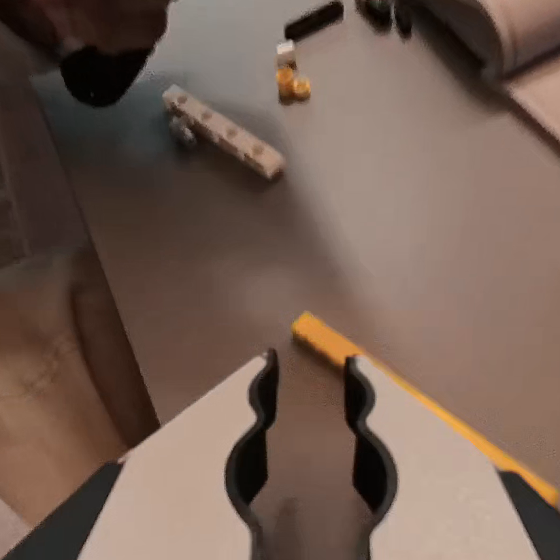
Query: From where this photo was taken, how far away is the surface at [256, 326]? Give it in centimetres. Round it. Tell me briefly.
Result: The depth is 20 centimetres.
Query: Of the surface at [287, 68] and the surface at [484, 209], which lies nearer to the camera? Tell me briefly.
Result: Going with the surface at [484, 209].
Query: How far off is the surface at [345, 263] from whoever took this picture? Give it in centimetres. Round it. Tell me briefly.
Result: About 21 centimetres from the camera.
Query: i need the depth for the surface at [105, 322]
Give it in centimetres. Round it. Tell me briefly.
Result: Depth: 27 centimetres.
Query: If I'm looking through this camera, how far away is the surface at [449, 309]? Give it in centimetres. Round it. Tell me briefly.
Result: Close to 19 centimetres.
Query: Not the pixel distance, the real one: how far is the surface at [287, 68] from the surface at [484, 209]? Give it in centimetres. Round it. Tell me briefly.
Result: Close to 12 centimetres.
